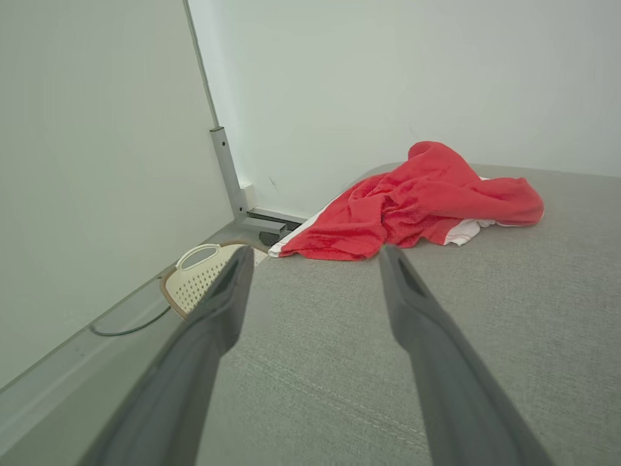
[INFO] the spot at pixel (71,371) distance from lens (mm): 691
[INFO] camera range to the spot at pixel (34,111) (mm): 576
[INFO] camera depth of the spot at pixel (400,210) (mm): 338
[INFO] the spot at pixel (479,93) or the spot at pixel (401,281) in front: spot at pixel (401,281)
